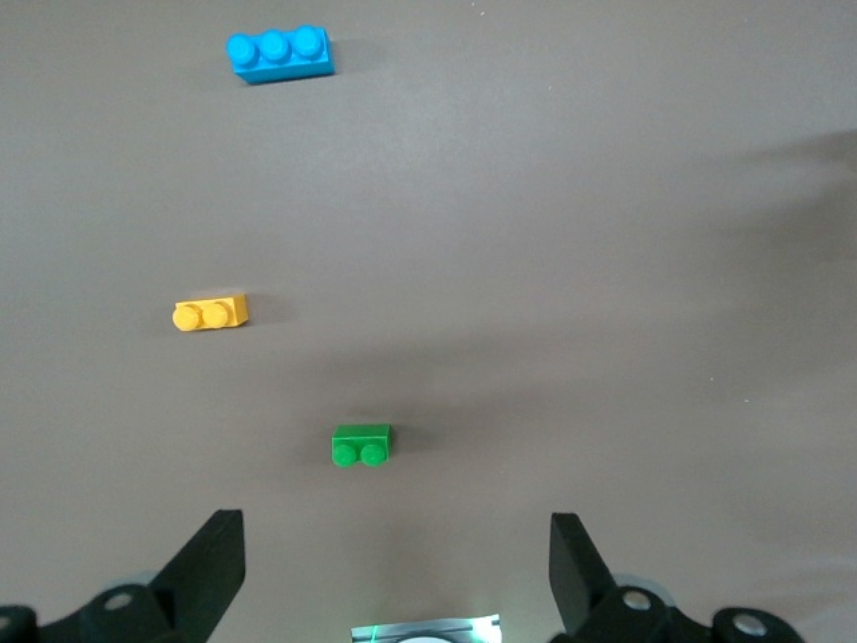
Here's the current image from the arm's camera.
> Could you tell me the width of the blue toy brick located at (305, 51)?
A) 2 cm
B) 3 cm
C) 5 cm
C) 5 cm
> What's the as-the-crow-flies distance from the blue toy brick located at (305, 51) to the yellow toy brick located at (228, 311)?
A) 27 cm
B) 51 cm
A) 27 cm
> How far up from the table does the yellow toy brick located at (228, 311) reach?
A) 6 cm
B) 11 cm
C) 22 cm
A) 6 cm
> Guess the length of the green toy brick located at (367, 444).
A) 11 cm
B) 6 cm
B) 6 cm
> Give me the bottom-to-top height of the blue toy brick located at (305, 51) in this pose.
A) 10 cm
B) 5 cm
B) 5 cm
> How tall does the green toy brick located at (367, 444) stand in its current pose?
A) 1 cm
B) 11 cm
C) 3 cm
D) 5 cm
D) 5 cm
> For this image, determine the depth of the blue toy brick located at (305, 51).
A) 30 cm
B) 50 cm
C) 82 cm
B) 50 cm
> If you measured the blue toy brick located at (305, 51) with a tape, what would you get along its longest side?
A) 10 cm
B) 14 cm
A) 10 cm
